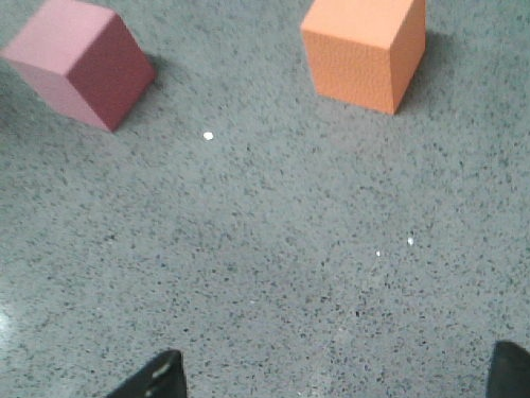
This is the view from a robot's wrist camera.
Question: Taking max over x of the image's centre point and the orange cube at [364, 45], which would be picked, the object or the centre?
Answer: The object

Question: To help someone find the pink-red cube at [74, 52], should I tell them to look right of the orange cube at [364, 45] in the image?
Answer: No

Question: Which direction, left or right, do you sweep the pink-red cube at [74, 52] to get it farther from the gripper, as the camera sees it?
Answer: Left

